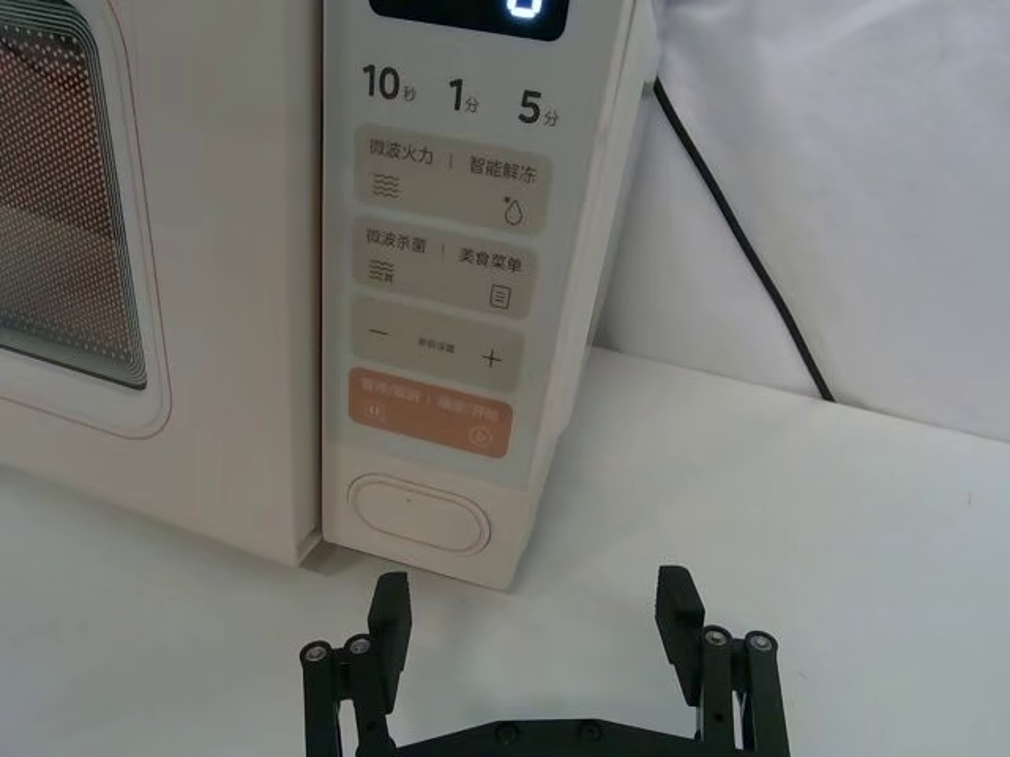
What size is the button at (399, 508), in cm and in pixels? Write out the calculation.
True span ≈ 5.7 cm
Edge pixels: (349, 494), (489, 534)
Span in the image = √((489 - 349)² + (534 - 494)²) = 146 px
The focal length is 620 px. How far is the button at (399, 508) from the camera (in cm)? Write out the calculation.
Depth = focal length · true span / span in the image = 620 · 5.7 / 146 = 24.2 cm
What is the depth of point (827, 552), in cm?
32.0
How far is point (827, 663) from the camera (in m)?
0.26
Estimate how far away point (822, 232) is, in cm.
42.8
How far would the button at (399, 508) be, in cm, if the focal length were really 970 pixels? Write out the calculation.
Depth = focal length · true span / span in the image = 970 · 5.7 / 146 = 37.9 cm
